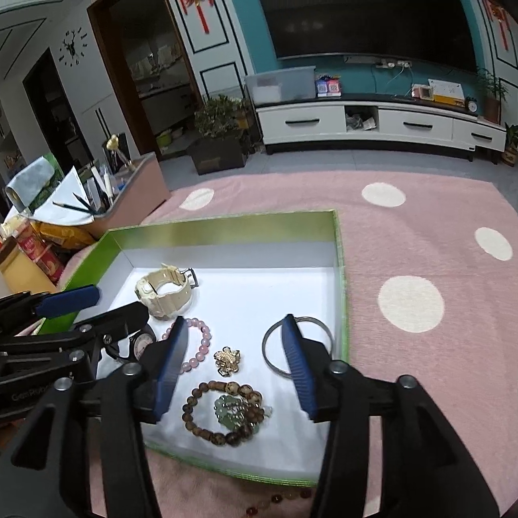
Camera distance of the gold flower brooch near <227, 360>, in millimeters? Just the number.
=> 196
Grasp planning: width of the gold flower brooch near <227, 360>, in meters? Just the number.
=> 0.022
